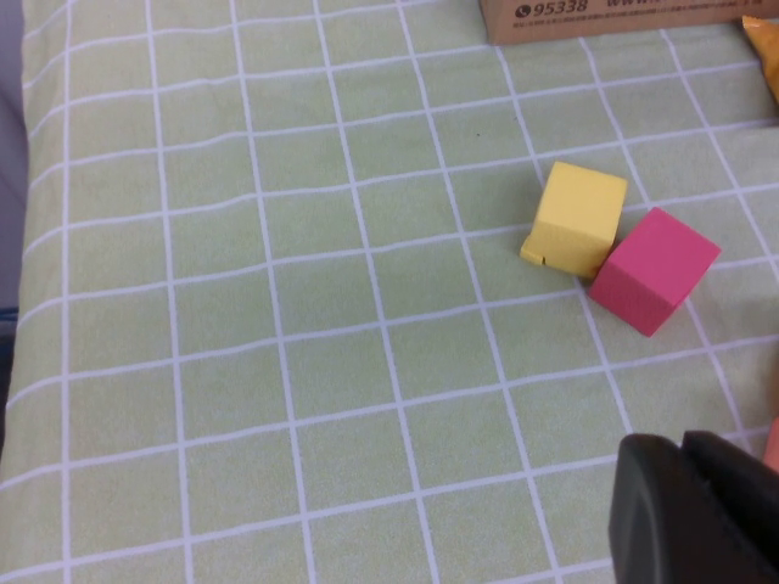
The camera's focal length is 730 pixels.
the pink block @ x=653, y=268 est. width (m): 0.04
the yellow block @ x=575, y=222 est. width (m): 0.04
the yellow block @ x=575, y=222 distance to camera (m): 0.33
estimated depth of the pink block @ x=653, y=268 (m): 0.32
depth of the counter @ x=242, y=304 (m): 0.36
